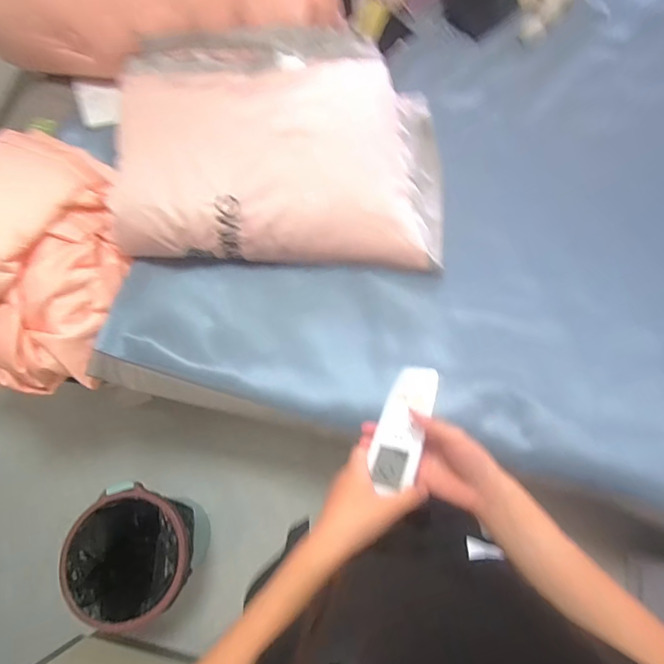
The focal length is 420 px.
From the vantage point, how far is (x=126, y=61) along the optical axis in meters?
0.944

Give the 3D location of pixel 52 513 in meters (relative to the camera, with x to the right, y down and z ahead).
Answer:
(-0.855, 0.556, 1.274)

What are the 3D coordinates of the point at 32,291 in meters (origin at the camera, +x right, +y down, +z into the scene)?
(-0.554, -0.075, 0.771)

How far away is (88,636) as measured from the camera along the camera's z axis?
1055 millimetres

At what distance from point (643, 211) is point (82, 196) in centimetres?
119.5

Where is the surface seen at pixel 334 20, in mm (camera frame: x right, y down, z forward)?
(5, -688, 922)

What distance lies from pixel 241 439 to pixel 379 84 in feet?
3.256

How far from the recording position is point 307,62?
2.979ft

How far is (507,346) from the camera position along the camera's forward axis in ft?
2.658

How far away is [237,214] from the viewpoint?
81.4 cm

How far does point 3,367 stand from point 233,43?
2.652ft

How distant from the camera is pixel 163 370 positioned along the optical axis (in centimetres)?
81.9

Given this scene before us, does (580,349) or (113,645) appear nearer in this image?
(580,349)

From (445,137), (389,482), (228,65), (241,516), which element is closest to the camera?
(389,482)

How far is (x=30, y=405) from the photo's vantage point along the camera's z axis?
1265 mm

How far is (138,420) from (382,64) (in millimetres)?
1195

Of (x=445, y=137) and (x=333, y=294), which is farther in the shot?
(x=445, y=137)

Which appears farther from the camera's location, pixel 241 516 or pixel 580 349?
pixel 241 516

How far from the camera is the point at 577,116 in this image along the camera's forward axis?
1004mm

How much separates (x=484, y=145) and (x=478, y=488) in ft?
3.001

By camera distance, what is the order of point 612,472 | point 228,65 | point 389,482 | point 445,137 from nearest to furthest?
point 389,482, point 612,472, point 228,65, point 445,137

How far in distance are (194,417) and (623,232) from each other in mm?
1224

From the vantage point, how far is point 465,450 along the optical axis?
1.348ft
